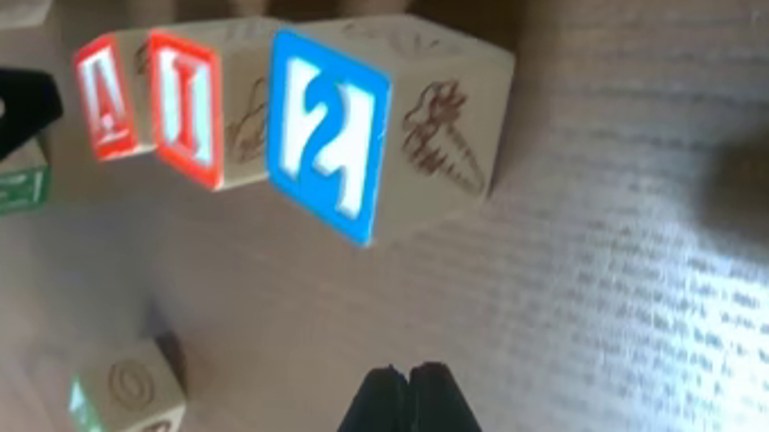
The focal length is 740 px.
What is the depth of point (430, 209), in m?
0.125
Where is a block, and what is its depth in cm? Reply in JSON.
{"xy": [387, 84], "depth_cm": 10.7}
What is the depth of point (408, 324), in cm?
16.1
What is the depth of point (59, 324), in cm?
36.5
